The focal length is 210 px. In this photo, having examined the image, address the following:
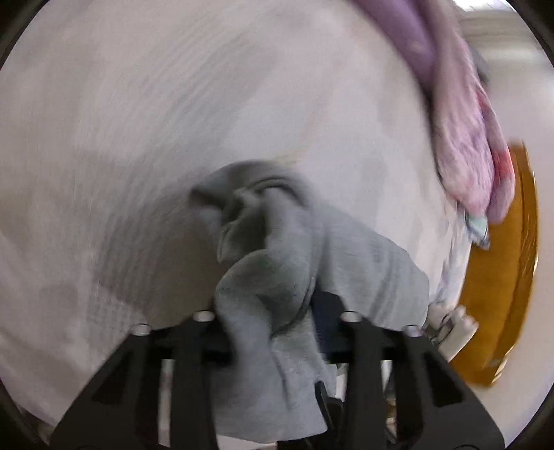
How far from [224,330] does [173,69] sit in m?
0.185

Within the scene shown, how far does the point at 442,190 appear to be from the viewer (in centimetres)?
50.5

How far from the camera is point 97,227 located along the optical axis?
113mm

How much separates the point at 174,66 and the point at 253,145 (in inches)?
3.99

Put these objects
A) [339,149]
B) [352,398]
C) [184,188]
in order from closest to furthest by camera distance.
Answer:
1. [352,398]
2. [184,188]
3. [339,149]

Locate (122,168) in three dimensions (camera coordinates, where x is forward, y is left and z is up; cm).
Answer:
(11.9, 11.1, 4.0)

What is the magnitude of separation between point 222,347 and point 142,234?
109mm

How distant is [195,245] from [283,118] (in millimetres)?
139

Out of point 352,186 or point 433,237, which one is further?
point 433,237

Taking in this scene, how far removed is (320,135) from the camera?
0.211 m

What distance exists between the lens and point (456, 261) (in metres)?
0.752

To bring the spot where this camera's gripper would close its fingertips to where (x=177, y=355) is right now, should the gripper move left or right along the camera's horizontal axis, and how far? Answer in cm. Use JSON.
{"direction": "left", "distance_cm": 3.3}

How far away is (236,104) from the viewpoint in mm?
156

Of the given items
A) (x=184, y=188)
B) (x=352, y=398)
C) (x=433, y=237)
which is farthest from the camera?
(x=433, y=237)

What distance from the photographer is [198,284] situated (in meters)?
0.159

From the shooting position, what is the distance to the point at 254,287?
0.295 feet

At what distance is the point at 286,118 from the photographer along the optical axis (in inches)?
7.30

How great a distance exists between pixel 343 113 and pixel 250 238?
0.209 meters

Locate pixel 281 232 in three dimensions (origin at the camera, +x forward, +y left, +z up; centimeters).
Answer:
(9.7, -0.2, -0.4)

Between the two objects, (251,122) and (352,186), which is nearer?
(251,122)

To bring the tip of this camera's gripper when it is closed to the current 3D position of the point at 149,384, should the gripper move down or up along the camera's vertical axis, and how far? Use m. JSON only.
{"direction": "down", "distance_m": 0.020}

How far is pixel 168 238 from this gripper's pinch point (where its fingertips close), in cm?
8.6

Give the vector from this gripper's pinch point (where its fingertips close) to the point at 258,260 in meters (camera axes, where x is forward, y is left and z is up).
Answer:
(-0.042, 0.007, 0.019)

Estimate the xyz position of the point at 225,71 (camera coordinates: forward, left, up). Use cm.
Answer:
(14.6, 4.5, 13.4)

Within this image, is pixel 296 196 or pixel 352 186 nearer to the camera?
pixel 296 196

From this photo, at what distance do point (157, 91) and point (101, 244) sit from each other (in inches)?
4.84

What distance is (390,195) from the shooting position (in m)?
0.300
